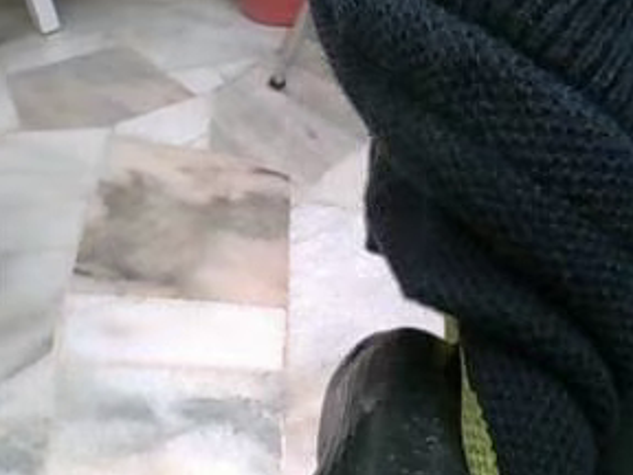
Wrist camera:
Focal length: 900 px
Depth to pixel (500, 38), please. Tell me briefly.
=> The camera is separated from pixel (500, 38) by 0.065m.
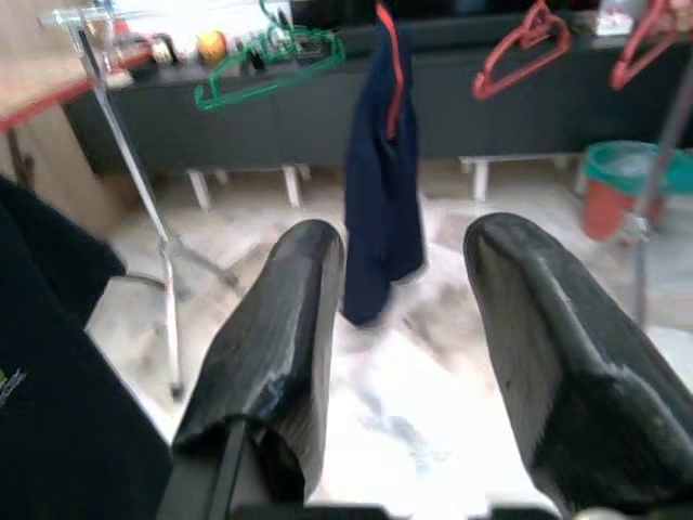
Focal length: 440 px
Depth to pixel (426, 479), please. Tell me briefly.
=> The camera is separated from pixel (426, 479) by 0.859m.
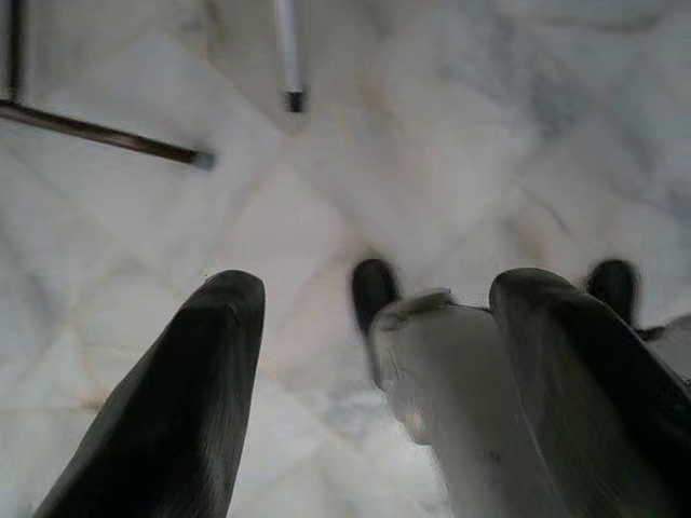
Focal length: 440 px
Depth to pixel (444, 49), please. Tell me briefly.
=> The camera is separated from pixel (444, 49) by 0.610m.
